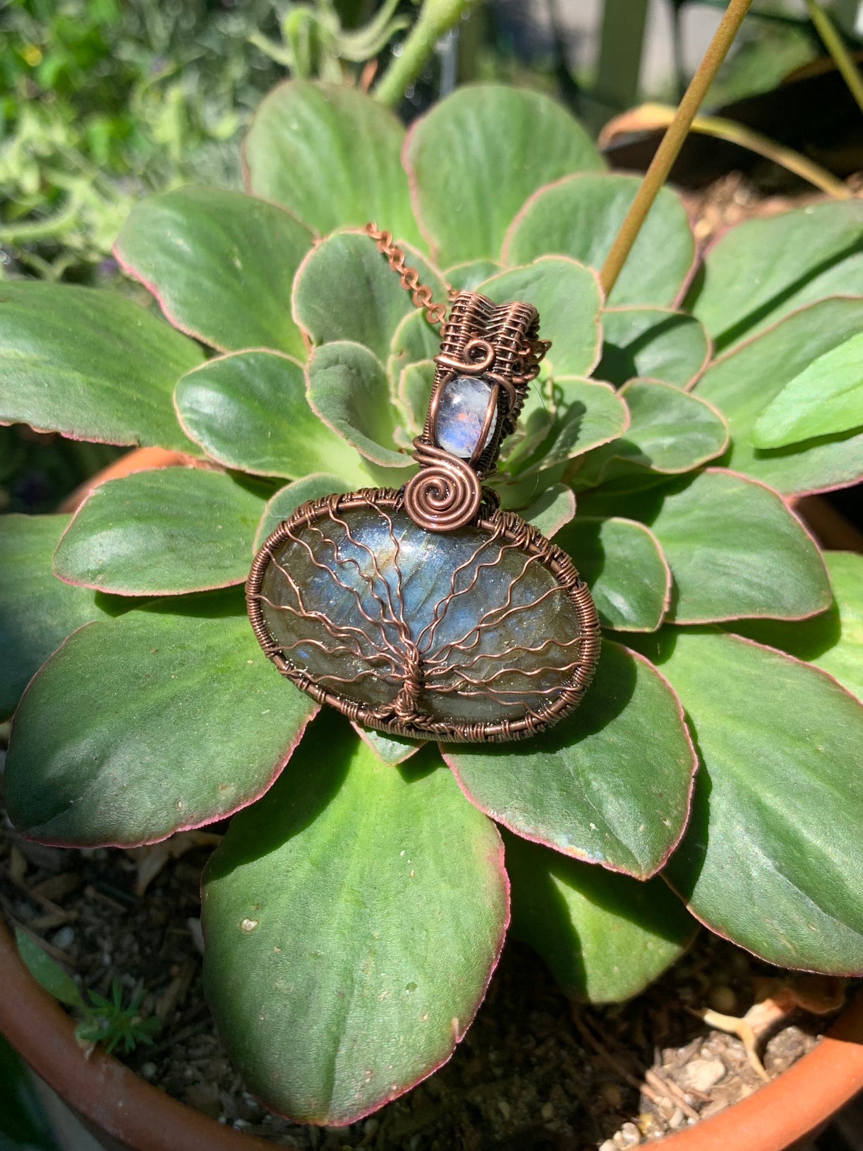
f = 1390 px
physical length of the woven copper bezel at [454, 726] (inches): 1.8
gripper opening for the green succulent leaf at [351, 928] (inches): 1.5
lens-to-woven copper bezel at [454, 726] distance (inches): 6.9
